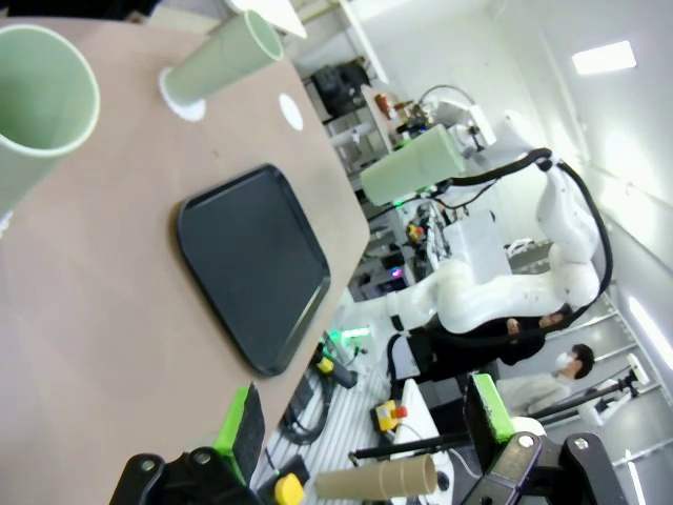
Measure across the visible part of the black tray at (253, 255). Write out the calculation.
Physical size ≈ 26.3 cm
Edges: (219, 186), (298, 344)
Apparent size = √((298 − 219)² + (344 − 186)²) = 177 px
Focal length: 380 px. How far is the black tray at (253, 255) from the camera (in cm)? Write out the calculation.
Distance from the camera = focal length × physical size / apparent size = 380 × 26.3 / 177 = 56.5 cm
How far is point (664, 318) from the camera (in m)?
2.58
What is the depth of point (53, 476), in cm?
20.1
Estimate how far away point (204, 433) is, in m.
0.36
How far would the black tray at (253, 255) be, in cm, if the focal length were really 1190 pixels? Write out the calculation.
Distance from the camera = focal length × physical size / apparent size = 1190 × 26.3 / 177 = 176.8 cm
